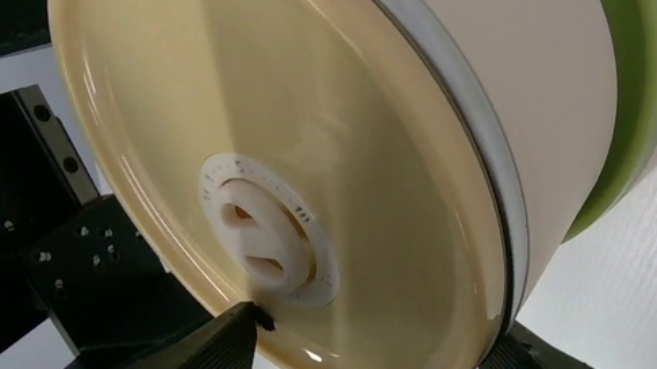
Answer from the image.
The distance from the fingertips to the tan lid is 0.083 m.
